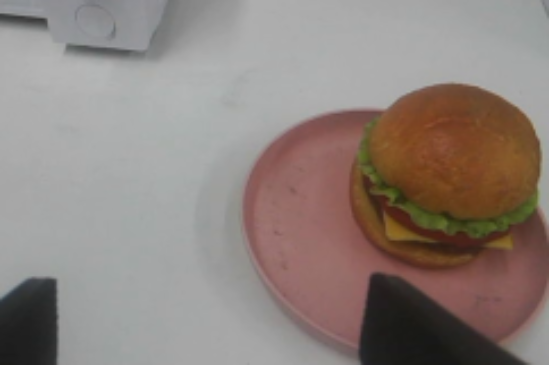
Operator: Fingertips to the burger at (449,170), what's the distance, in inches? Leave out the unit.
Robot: 10
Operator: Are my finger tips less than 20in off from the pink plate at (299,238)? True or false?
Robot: True.
